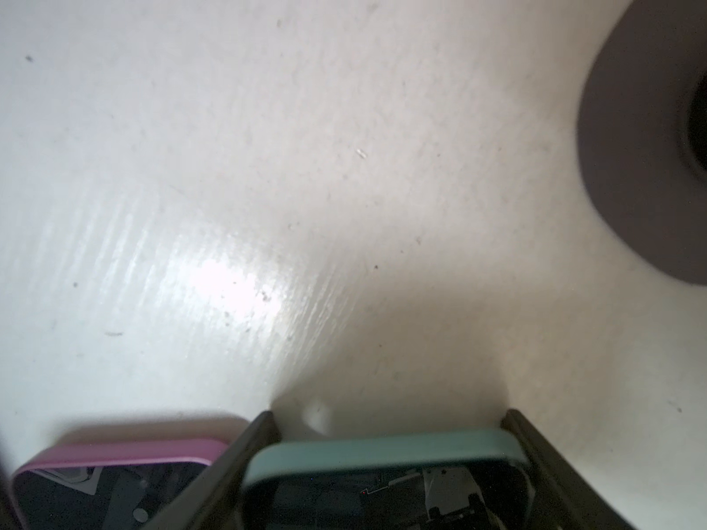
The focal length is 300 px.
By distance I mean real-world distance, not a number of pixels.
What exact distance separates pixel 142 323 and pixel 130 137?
48 mm

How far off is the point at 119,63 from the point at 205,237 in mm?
43

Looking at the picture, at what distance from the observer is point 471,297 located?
84 millimetres

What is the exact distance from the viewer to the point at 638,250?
77 mm

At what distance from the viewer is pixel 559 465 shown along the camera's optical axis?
6.8cm

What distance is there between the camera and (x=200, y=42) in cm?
7.6

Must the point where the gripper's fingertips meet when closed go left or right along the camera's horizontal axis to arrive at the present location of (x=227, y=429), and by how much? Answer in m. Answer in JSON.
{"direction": "left", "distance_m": 0.051}

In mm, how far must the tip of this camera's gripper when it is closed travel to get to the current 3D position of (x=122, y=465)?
79

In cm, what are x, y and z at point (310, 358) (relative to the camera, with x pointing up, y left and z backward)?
(-2.7, 1.2, -9.3)

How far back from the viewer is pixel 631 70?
0.067 meters

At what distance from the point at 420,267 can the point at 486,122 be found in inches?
1.57

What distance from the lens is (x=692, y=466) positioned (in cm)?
8.9

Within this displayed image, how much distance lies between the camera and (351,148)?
0.078 meters

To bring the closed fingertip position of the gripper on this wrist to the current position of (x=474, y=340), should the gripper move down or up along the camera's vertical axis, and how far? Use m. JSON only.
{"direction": "up", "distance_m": 0.028}

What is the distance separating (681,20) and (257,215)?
117mm

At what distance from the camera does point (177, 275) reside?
0.295ft

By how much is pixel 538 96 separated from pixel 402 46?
3.7cm

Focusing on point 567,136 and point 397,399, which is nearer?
point 567,136

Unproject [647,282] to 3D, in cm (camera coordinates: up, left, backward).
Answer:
(-0.5, -8.6, -7.8)

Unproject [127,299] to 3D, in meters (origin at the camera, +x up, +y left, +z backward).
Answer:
(-0.009, 0.064, -0.093)

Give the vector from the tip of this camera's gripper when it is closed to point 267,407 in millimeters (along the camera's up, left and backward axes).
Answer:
(7, 38, -3)

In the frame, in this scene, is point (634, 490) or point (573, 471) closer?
point (573, 471)

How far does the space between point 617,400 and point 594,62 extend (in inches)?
3.67

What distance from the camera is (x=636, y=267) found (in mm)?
78
